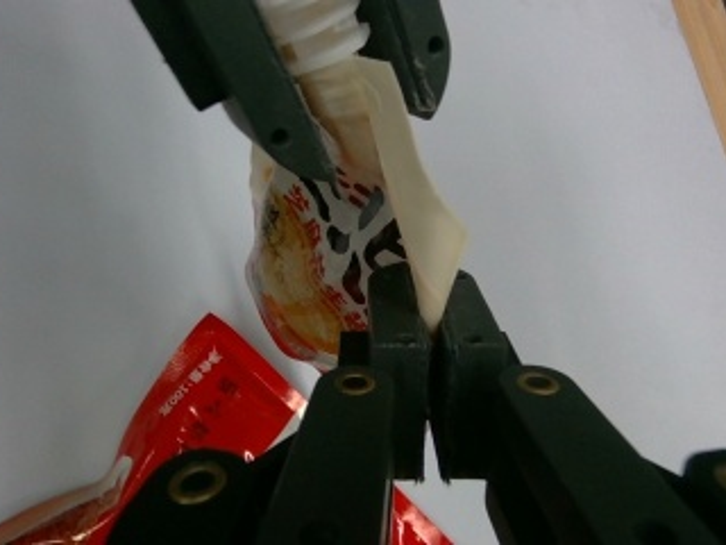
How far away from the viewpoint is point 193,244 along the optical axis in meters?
0.27

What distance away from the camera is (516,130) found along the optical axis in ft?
1.09

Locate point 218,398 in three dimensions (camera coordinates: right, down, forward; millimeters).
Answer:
(-68, 60, 235)

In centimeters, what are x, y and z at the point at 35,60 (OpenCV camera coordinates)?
(-17.9, -11.6, 27.1)

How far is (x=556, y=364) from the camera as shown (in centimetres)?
29.9

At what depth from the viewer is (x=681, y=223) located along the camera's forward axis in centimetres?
34.6

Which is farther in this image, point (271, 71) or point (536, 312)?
point (536, 312)

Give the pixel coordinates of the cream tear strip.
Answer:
(420, 248)

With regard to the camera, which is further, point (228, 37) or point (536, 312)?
point (536, 312)

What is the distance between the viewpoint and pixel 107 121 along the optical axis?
0.27 meters

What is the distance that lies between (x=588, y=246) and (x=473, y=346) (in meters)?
0.29

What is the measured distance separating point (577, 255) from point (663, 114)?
146mm

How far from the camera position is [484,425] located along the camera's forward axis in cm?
7.4

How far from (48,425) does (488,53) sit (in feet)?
1.13

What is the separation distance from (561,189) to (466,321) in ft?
0.93

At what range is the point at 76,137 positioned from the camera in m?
0.27

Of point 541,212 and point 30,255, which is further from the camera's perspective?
point 541,212

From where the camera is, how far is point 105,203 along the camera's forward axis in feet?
0.86
